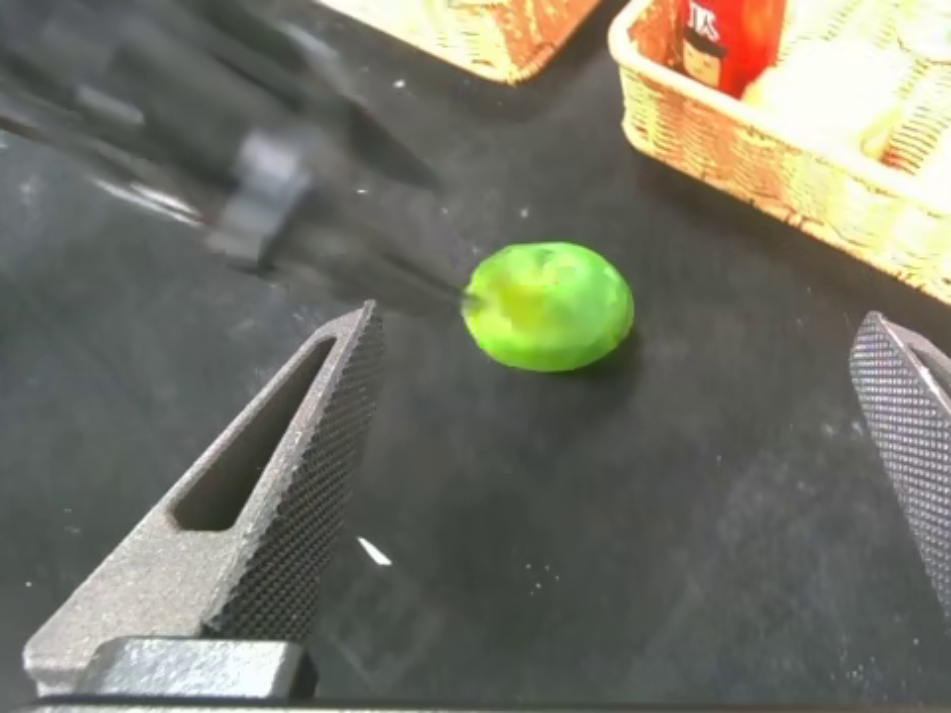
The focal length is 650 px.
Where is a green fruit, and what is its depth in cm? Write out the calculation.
Position in the image: (549, 309)
Endpoints: (548, 244), (548, 371)
Apparent span = 371 − 244 = 127 px
True span ≈ 6.2 cm
Distance from the camera = focal length × true span ÷ apparent span = 650 × 6.2 ÷ 127 = 31.7 cm
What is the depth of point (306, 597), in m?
0.092
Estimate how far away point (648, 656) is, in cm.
28.3
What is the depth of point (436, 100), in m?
0.444
